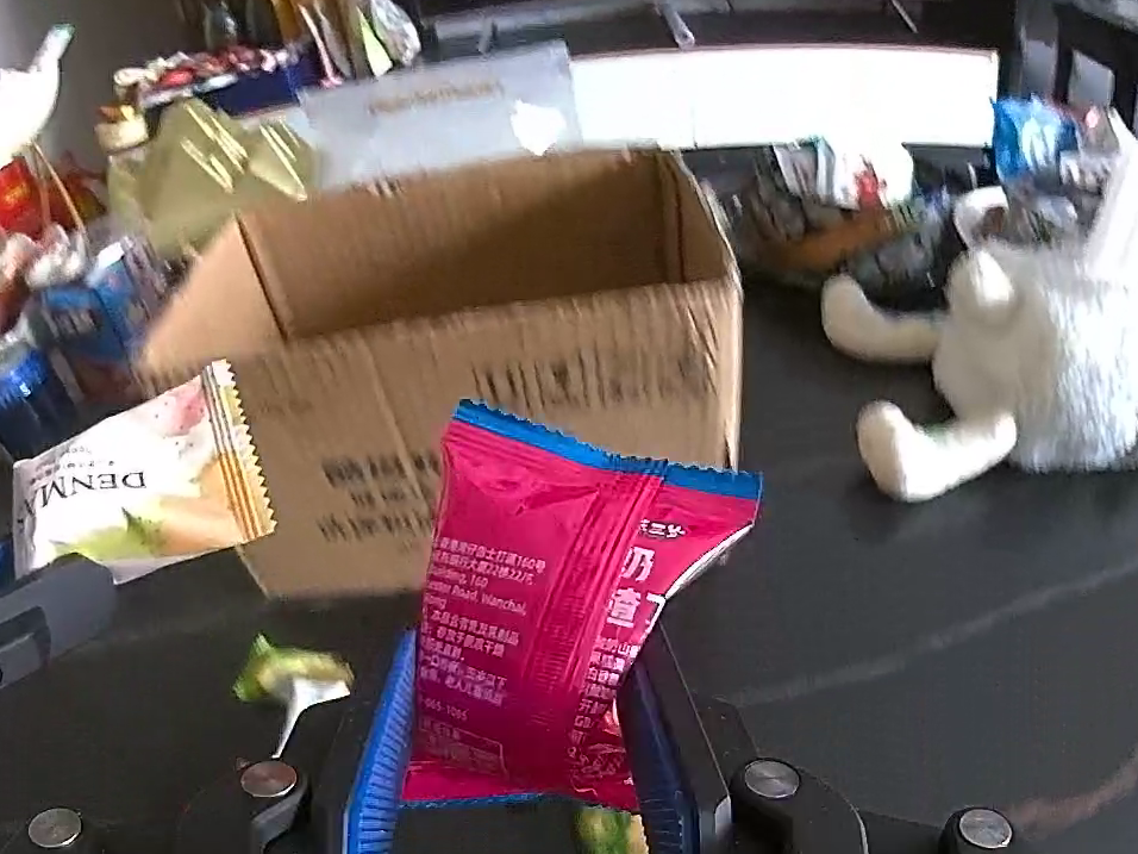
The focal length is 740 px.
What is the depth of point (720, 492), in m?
0.118
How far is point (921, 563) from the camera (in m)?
0.311
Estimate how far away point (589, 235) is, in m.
0.374
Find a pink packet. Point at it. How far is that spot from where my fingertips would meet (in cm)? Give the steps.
Where the fingertips would meet: pixel (525, 644), depth ≈ 12.9 cm
Pink packet: pixel (563, 544), depth ≈ 11.4 cm
Forward = object depth - fingertip depth = 11.4 - 12.9 = -1.5 cm
Right of the fingertips ≈ 0.6 cm
Down from the fingertips ≈ -2.0 cm
Straight-line distance = sqrt(forward^2 + right^2 + down^2) = sqrt((-1.5)^2 + 0.6^2 + (-2.0)^2) = 2.6 cm
